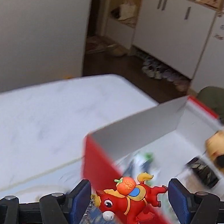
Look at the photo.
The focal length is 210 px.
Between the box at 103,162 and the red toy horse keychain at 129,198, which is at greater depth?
the box

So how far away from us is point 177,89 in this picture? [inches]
roughly 93.0 in

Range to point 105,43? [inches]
roughly 120.6 in

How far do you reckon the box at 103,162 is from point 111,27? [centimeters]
roughly 301.5 cm

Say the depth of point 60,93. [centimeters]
roughly 59.3 cm

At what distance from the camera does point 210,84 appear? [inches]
roughly 78.4 in

